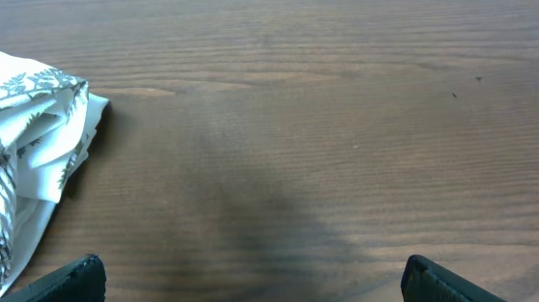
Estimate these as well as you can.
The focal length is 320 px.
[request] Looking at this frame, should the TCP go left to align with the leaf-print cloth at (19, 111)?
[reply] yes
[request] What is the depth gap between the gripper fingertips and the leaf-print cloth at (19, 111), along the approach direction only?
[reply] 8.4cm
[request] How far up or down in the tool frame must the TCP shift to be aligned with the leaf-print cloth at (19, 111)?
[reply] up by 2.5cm
